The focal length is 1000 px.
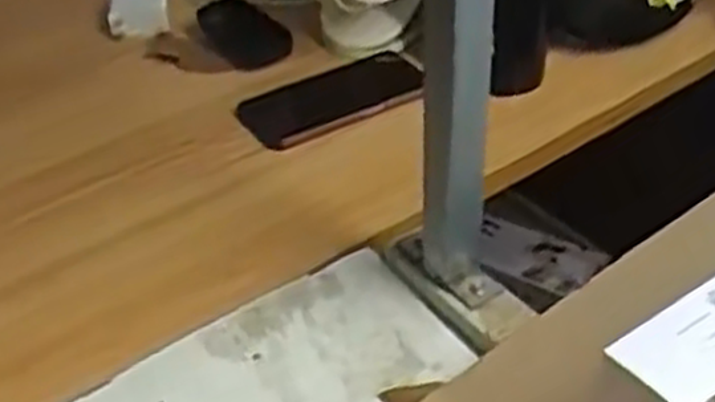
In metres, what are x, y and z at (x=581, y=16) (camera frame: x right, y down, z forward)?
(0.208, -0.171, 0.926)

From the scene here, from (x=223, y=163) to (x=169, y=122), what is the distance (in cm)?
8.8

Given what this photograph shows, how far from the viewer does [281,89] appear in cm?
89.1

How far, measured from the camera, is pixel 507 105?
0.852 m

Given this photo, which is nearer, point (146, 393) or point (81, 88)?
point (146, 393)

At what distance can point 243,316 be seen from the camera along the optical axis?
0.687m

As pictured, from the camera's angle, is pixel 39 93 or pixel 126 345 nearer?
pixel 126 345

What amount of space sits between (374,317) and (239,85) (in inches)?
12.93

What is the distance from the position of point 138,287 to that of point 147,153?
0.157 meters

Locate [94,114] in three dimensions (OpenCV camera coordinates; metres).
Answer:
(-0.229, -0.075, 0.892)

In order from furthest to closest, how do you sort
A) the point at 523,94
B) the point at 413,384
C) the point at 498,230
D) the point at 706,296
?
the point at 498,230 → the point at 523,94 → the point at 413,384 → the point at 706,296

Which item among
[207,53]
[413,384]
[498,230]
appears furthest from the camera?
[498,230]

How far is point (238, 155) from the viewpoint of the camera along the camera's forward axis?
2.675ft

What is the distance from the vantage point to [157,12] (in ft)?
3.252

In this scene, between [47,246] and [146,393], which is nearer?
[146,393]

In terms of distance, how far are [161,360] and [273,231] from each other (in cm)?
13.7

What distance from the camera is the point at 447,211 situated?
63.1 centimetres

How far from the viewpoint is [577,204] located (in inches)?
57.26

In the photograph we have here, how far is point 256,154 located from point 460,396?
31.9cm

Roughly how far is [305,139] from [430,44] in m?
0.300

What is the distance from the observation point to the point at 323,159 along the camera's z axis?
2.679 ft

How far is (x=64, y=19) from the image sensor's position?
1065 millimetres

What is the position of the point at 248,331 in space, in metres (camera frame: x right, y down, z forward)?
(-0.073, 0.088, 0.677)
